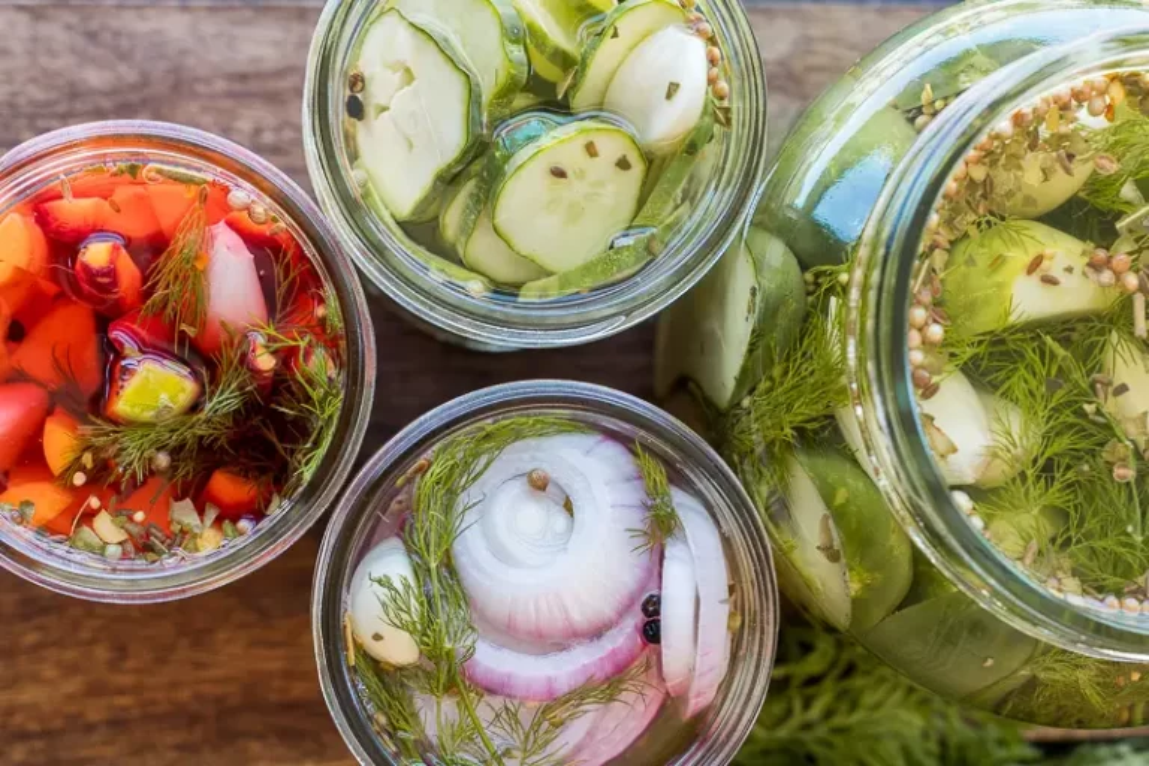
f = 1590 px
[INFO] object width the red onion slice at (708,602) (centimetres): 1.2
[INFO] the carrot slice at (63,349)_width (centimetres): 1.7
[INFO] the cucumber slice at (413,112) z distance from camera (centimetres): 27.8
